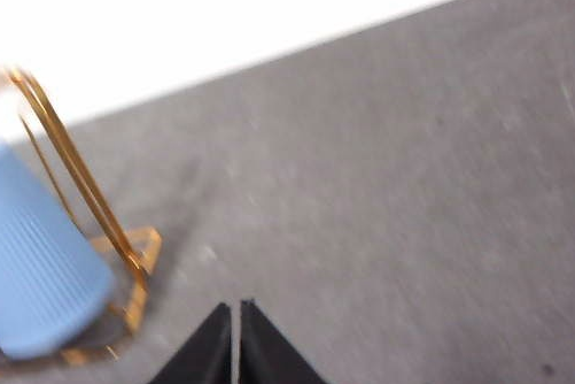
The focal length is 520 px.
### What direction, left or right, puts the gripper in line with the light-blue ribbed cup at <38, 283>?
Left.

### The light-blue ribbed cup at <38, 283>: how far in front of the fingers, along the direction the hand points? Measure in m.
0.16 meters.

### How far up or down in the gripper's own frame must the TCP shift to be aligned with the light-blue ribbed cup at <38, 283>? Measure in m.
0.08 meters down.

